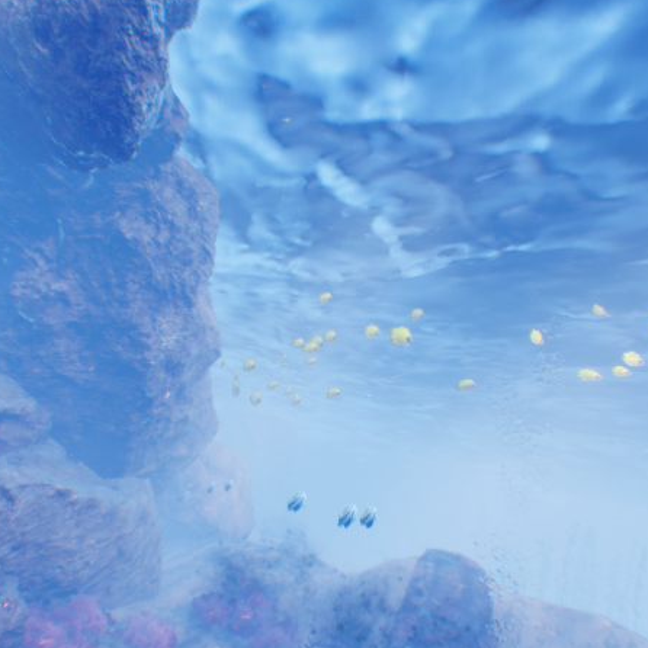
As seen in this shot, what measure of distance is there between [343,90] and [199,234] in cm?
573

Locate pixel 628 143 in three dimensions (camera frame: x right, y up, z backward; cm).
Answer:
(624, 364, -987)

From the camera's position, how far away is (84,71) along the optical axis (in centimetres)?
787

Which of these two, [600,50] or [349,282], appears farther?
[349,282]

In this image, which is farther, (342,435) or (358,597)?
(342,435)

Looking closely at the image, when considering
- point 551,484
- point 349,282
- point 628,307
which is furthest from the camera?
point 551,484

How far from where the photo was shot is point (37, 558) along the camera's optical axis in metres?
10.4

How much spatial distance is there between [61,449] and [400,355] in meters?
16.6

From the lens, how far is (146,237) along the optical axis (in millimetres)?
12893

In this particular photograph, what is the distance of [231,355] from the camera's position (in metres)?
33.8

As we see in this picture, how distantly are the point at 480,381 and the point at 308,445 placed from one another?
54.8 m

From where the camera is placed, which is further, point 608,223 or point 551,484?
point 551,484

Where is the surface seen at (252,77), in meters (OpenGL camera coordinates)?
(-1.57, 5.34, -10.96)

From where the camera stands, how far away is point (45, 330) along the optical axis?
1285 centimetres

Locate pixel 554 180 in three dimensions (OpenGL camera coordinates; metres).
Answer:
(5.43, 3.30, -11.28)

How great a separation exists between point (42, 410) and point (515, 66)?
13.9 m

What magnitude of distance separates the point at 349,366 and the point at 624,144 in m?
20.7

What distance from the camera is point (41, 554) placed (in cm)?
1041

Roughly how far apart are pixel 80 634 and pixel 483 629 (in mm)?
9226

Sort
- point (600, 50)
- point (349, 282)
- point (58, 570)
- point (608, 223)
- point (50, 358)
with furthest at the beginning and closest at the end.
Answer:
1. point (349, 282)
2. point (50, 358)
3. point (608, 223)
4. point (58, 570)
5. point (600, 50)

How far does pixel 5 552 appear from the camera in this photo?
9725 mm

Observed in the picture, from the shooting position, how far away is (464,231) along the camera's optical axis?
1388cm

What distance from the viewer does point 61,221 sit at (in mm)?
12806
